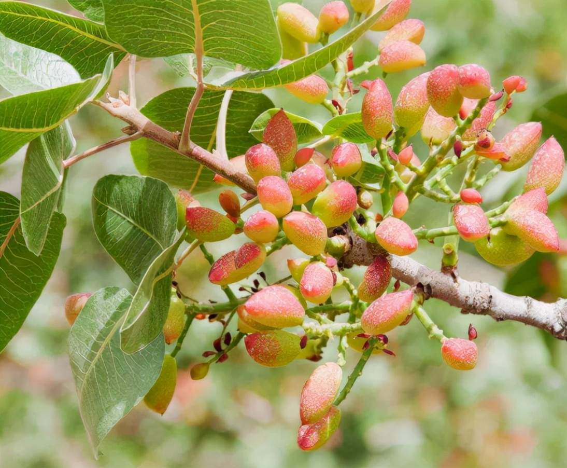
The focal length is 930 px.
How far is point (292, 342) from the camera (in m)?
0.30
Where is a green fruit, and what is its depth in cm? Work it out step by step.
Position in the image: (502, 248)
Endpoints: (475, 244), (533, 252)
Size in the image = √((533 − 475)² + (252 − 244)²) = 59 px
Physical size ≈ 1.9 cm
Depth = focal length × physical size / size in the image = 930 × 1.9 / 59 = 29.9 cm
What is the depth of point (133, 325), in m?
0.28
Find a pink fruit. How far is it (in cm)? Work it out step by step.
Position in the image: (320, 392)
Endpoints: (303, 424), (335, 363)
Size in the image = √((335 − 303)² + (424 − 363)²) = 69 px
Physical size ≈ 2.2 cm
Depth = focal length × physical size / size in the image = 930 × 2.2 / 69 = 29.7 cm
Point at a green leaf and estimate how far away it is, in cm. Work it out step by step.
Position in the image: (300, 63)
Endpoints: (218, 88), (385, 7)
Size in the image = √((385 − 218)² + (88 − 7)²) = 186 px
Physical size ≈ 5.7 cm
Depth = focal length × physical size / size in the image = 930 × 5.7 / 186 = 28.5 cm
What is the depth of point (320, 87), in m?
0.33
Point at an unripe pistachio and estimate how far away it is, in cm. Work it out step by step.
Position in the image: (412, 104)
Endpoints: (406, 134), (422, 73)
Size in the image = √((422 − 406)² + (134 − 73)²) = 63 px
Physical size ≈ 2.1 cm
Depth = focal length × physical size / size in the image = 930 × 2.1 / 63 = 31.0 cm
